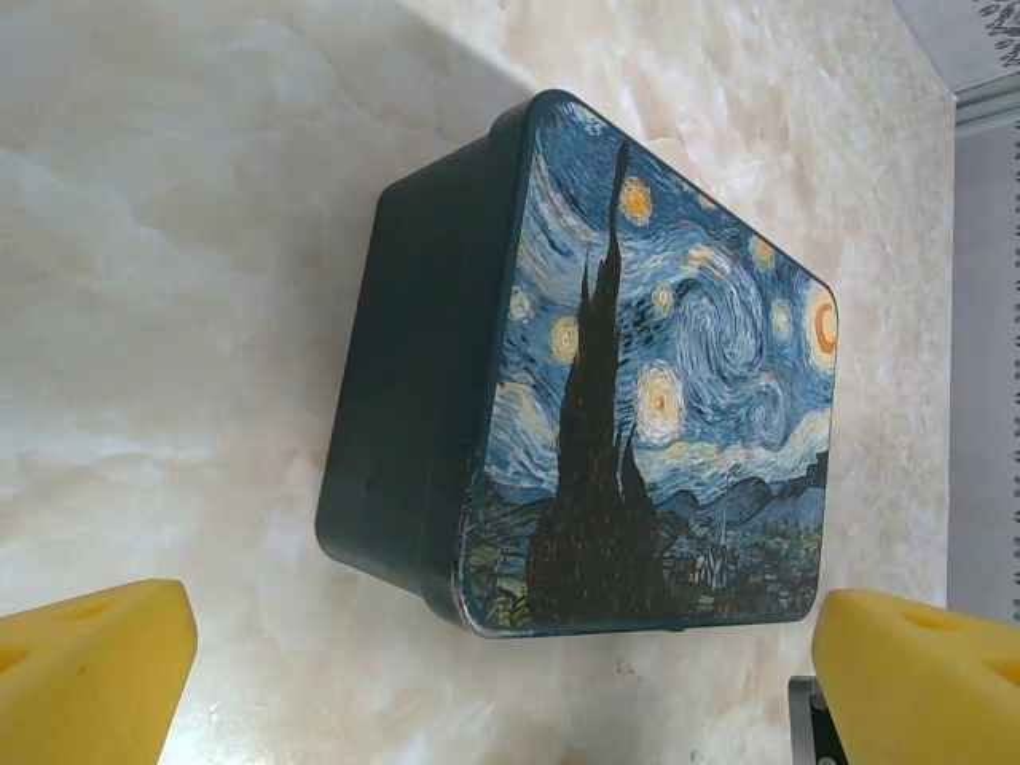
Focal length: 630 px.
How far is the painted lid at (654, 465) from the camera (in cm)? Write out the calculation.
True size ~ 12.6 cm
Edges: (627, 629), (700, 192)
Size in pixels = sqrt((700 - 627)**2 + (629 - 192)**2) = 443 px
Distance = focal length * true size / size in pixels = 630 * 12.6 / 443 = 17.9 cm
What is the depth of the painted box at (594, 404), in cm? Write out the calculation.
True size ~ 12.6 cm
Edges: (550, 633), (644, 150)
Size in pixels = sqrt((644 - 550)**2 + (633 - 150)**2) = 492 px
Distance = focal length * true size / size in pixels = 630 * 12.6 / 492 = 16.1 cm
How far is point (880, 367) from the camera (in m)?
0.49
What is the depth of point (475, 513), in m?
0.13
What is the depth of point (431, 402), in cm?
14.9
